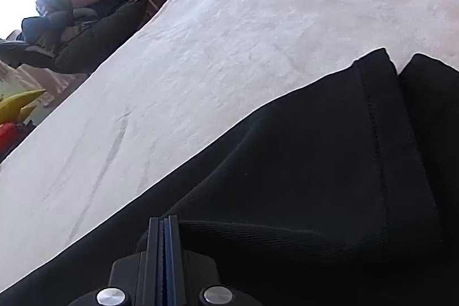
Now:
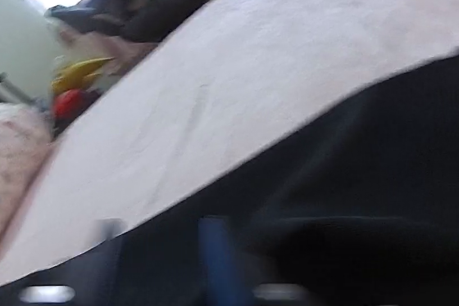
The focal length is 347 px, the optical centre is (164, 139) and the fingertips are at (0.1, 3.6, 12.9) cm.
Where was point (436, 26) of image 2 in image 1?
[343, 42]
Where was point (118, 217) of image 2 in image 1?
[46, 248]
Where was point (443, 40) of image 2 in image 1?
[348, 56]
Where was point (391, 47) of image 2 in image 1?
[299, 66]
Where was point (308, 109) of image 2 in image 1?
[217, 133]
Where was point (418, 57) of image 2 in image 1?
[322, 74]
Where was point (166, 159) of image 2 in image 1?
[90, 188]
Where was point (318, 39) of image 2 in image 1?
[233, 63]
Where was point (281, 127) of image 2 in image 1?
[191, 151]
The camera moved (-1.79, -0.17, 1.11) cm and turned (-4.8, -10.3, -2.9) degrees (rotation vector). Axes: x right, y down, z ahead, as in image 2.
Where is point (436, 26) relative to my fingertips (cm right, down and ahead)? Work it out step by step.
Match in image 1: (343, 42)
Lens distortion: too large to triangulate
Depth ≈ 18.0 cm
Right of the camera ≈ 19.4 cm
Down from the camera ≈ -8.1 cm
From the fingertips = (right, down, depth) - fingertips = (19.4, -8.1, 18.0) - (0.1, 3.6, 12.9) = (19.3, -11.7, 5.1) cm
Between the fingers? no
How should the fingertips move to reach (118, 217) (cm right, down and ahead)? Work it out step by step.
Match in image 1: (46, 248)
Lens distortion: too large to triangulate
Depth ≈ 35.2 cm
Right of the camera ≈ -4.8 cm
Down from the camera ≈ 8.1 cm
From the fingertips = (right, down, depth) - fingertips = (-4.8, 8.1, 35.2) - (0.1, 3.6, 12.9) = (-4.9, 4.5, 22.3) cm
Between the fingers? no
